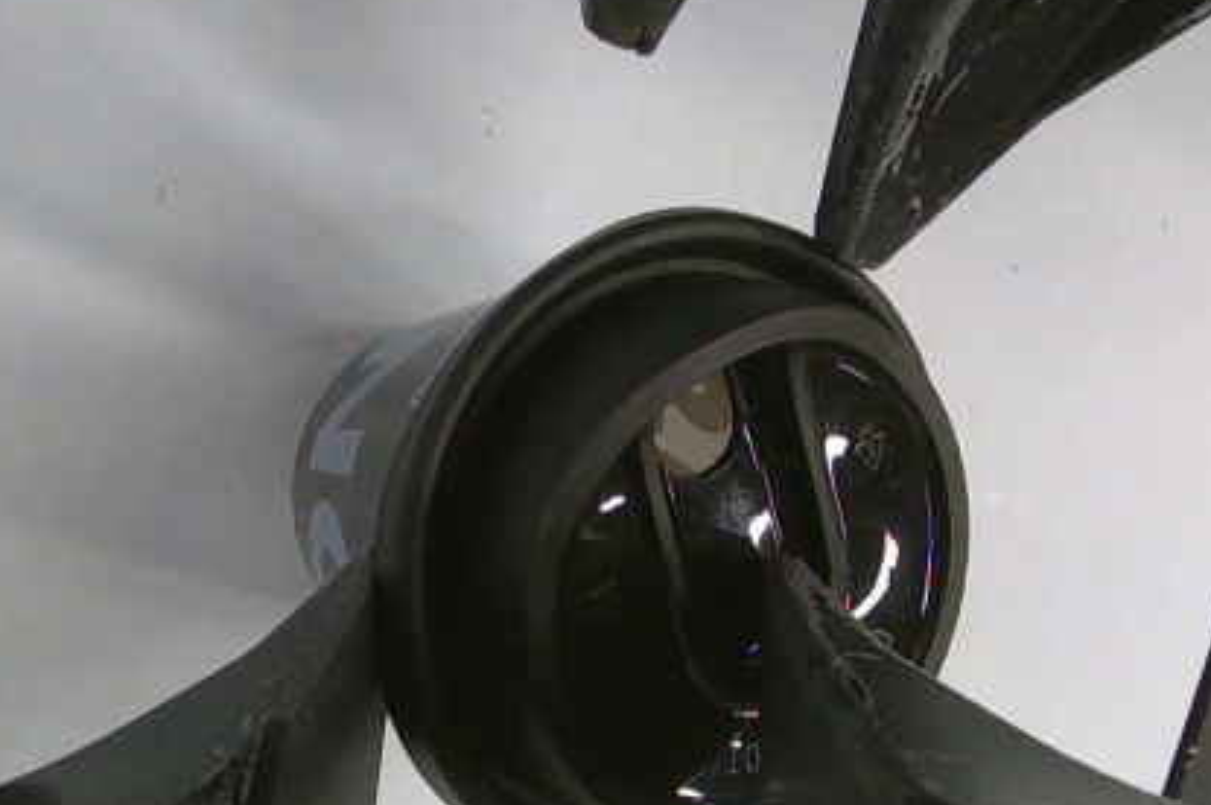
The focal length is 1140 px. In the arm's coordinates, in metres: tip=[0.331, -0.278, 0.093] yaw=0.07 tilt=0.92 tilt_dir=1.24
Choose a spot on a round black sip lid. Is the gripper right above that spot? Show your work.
Round black sip lid: pixel (695, 401)
Spot straight below the gripper: (571, 590)
Offset right in the picture ≈ 0.011 m
Offset up in the picture ≈ 0.024 m
Picture right, in the arm's axes = (cos(yaw), sin(yaw)) = (cos(0.07), sin(0.07)) = (0.998, 0.070)
Picture up, in the arm's axes = (-sin(yaw), cos(yaw)) = (-0.070, 0.998)
Move = offset right × picture right + offset up × picture up = 0.011 × (0.998, 0.070) + 0.024 × (-0.070, 0.998) = (0.009, 0.025) m
Target = tip + move = (0.331, -0.278) + (0.009, 0.025) = (0.340, -0.253) m
Distance to move = √(0.009² + 0.025²) = 0.027 m
Lined up (within 0.02 m)? 0.027 ≥ 0.02, so no
